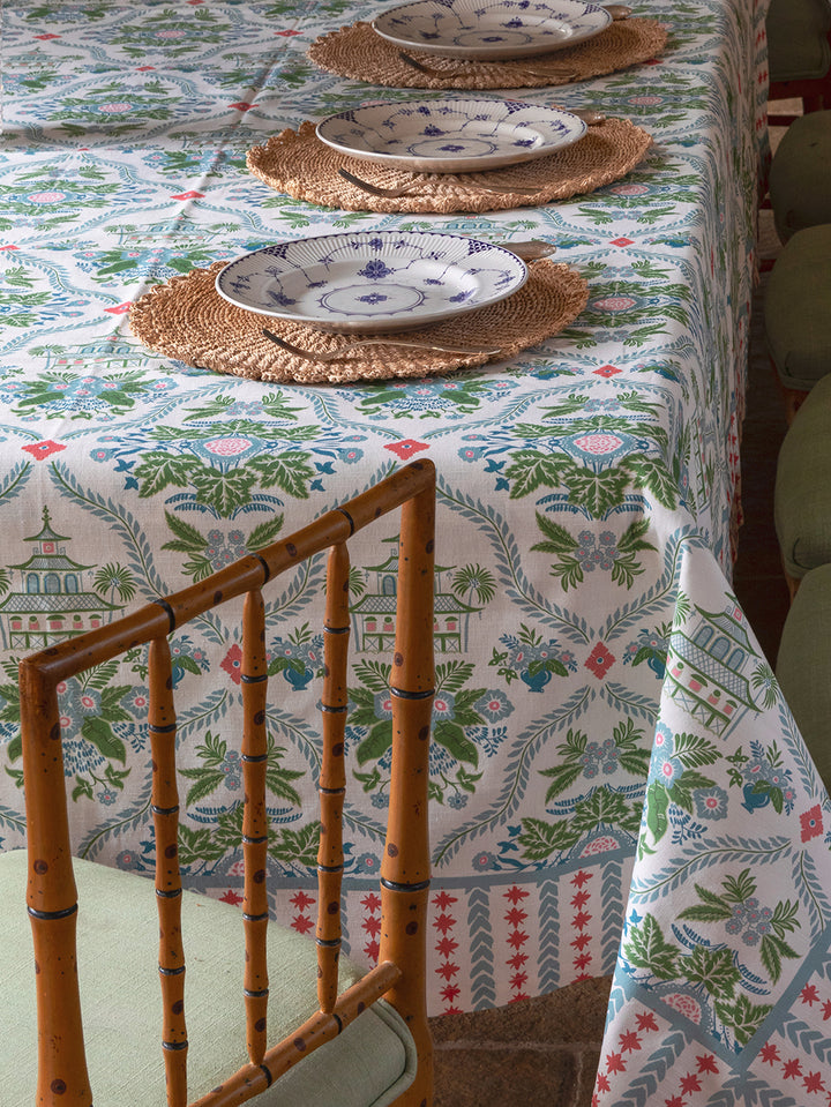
Query: closer one? the dinner plate @ x=371, y=279 / the chair back spindle @ x=332, y=779
A) the chair back spindle B) the dinner plate
Result: A)
Query: What's the distance to the round woven placemat @ x=257, y=358 from the camera position?
A) 1.00 metres B) 1.61 metres C) 2.61 metres D) 0.62 metres
Result: B)
Query: Which is farther out, point x=255, y=119 or point x=191, y=773?
A) point x=191, y=773 B) point x=255, y=119
Result: B)
Query: Give me the direct distance from the chair back spindle @ x=332, y=779 to the dinner plate @ x=371, y=279.
A) 1.01 metres B) 0.20 metres C) 0.59 metres D) 0.34 metres
Result: C)
Query: Tell me the distance between the camera and point x=496, y=755.
A) 2.35 metres B) 5.71 metres C) 1.51 metres D) 3.66 metres
Result: C)
Query: How far apart, point to point, are point x=191, y=773 and the round woven placemat @ x=257, y=358?
A) 1.58 metres B) 0.73 metres C) 3.45 metres D) 0.33 metres
Result: D)
Query: How far is point x=496, y=755 located from point x=255, y=119?
A) 4.22 metres B) 0.48 metres C) 0.99 metres D) 2.04 metres
Result: C)
